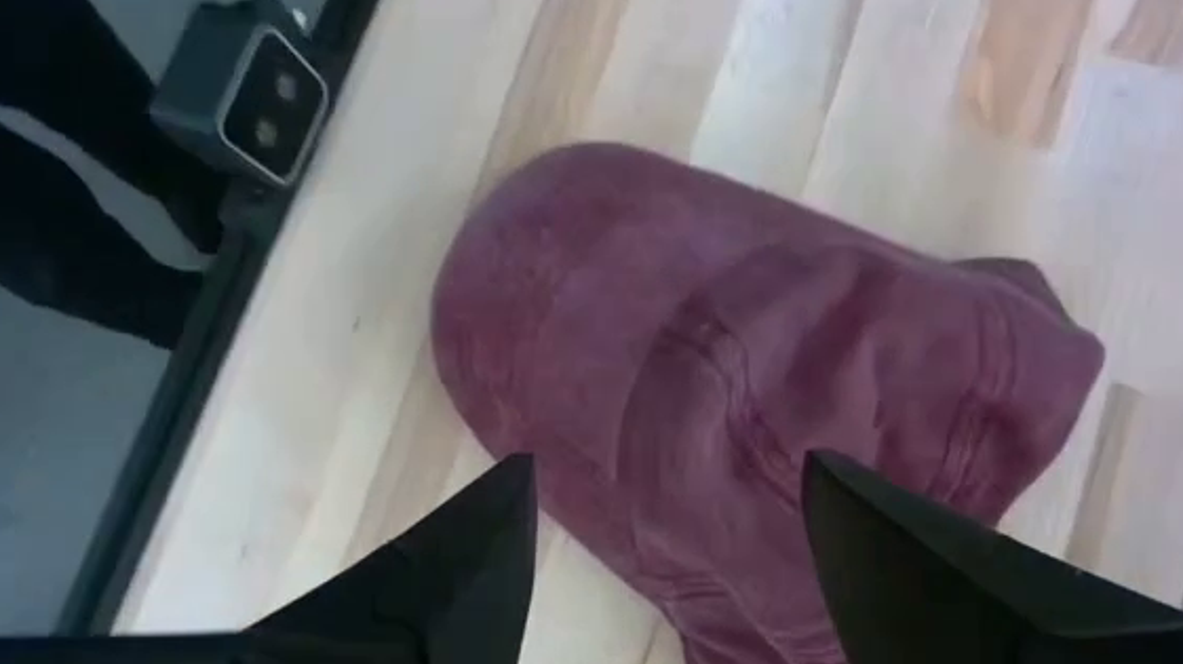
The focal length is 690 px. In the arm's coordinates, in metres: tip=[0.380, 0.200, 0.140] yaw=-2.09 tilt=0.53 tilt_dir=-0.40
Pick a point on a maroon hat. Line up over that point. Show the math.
Maroon hat: at (690, 334)
Where the gripper would land: (677, 493)
Error right in the picture ≈ 0.004 m
Error up in the picture ≈ 0.049 m
Picture right, in the arm's axes = (cos(yaw), sin(yaw)) = (cos(-2.09), sin(-2.09)) = (-0.496, -0.868)
Picture up, in the arm's axes = (-sin(yaw), cos(yaw)) = (0.868, -0.496)
Move = error right × picture right + error up × picture up = 0.004 × (-0.496, -0.868) + 0.049 × (0.868, -0.496) = (0.041, -0.028) m
Goal = tip + move = (0.380, 0.200) + (0.041, -0.028) = (0.421, 0.172) m
Length of the move = √(0.041² + (-0.028)²) = 0.050 m
Lined up before moving (within 0.02 m)? 0.050 ≥ 0.02, so no
